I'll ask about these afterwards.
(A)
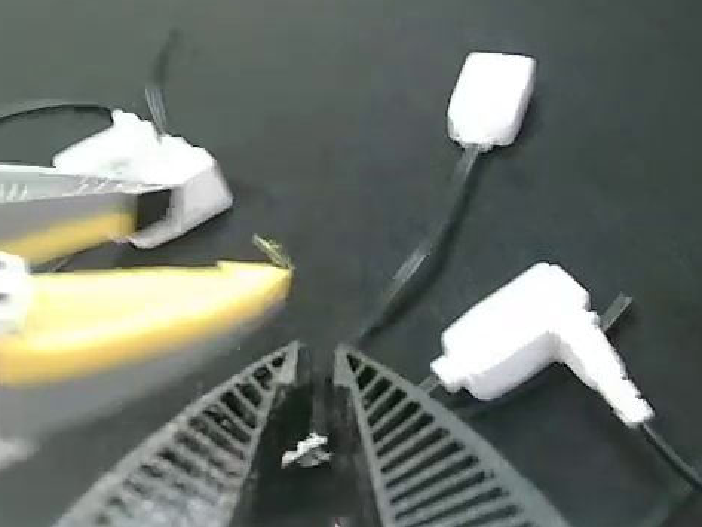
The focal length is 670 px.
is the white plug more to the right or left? right
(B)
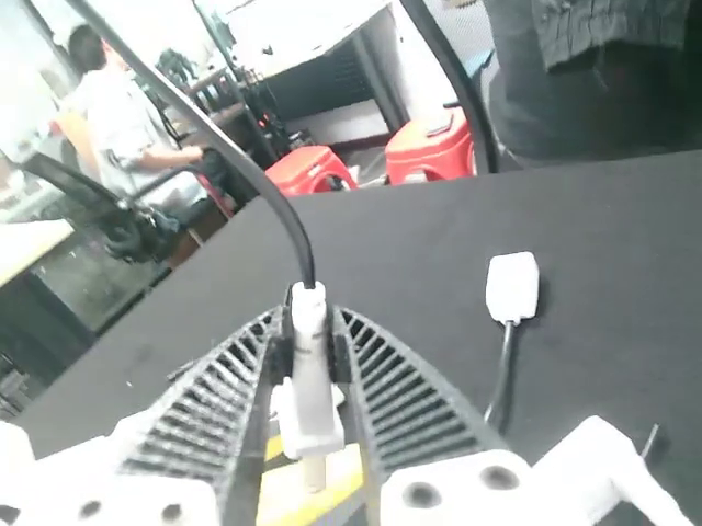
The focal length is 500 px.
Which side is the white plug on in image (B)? right
